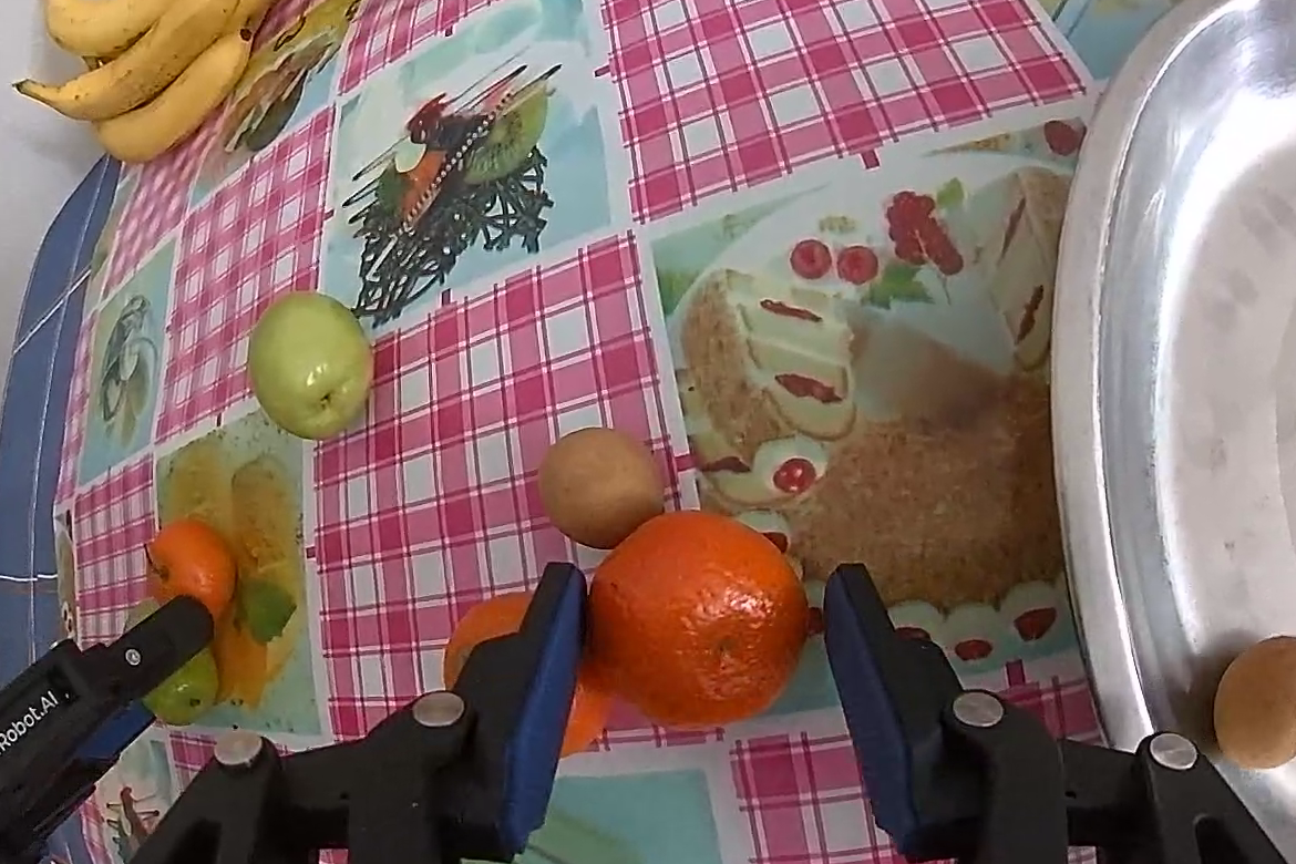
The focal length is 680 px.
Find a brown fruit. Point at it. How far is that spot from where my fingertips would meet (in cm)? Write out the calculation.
Where the fingertips would meet: pixel (704, 595), depth ≈ 12.9 cm
Brown fruit: pixel (600, 484), depth ≈ 13.3 cm
Ahead = object depth − fingertip depth = 13.3 − 12.9 = 0.4 cm
Right of the fingertips ≈ -2.1 cm
Down from the fingertips ≈ -2.1 cm
Total distance = √(ahead² + right² + down²) = √(0.4² + (-2.1)² + (-2.1)²) = 3.0 cm
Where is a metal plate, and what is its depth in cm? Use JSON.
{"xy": [1258, 248], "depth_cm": 11.3}
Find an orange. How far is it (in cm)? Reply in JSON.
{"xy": [699, 608], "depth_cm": 10.9}
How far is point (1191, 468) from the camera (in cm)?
11.1
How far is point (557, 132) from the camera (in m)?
0.189
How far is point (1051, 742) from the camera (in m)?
0.067
